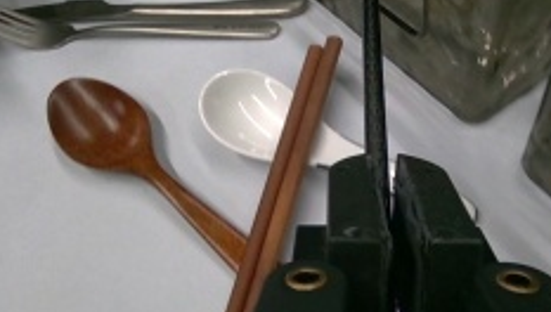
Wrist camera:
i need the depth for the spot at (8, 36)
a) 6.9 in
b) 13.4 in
b)
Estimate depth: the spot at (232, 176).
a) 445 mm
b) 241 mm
b)
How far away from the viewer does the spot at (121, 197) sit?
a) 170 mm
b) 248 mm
b)
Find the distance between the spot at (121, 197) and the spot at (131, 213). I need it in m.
0.012 m
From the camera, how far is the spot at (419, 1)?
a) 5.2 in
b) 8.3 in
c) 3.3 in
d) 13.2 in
b)
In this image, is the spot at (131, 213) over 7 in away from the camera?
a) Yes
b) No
a)
